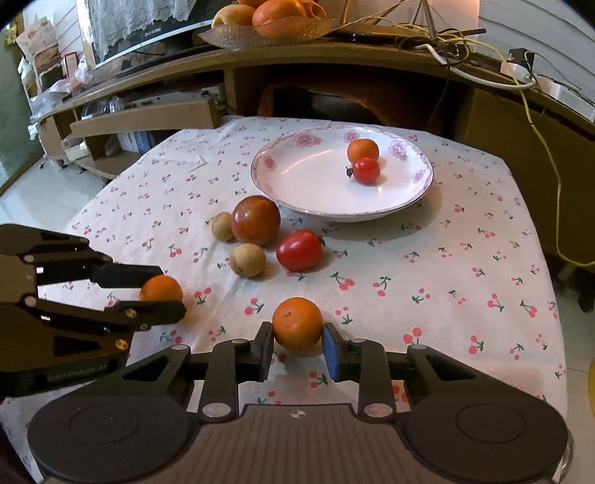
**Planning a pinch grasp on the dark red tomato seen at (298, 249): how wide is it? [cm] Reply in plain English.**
To grasp the dark red tomato seen at (298, 249), the gripper must open about 3.5 centimetres.

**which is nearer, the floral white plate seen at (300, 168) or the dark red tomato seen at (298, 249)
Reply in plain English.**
Of the floral white plate seen at (300, 168) and the dark red tomato seen at (298, 249), the camera is closer to the dark red tomato.

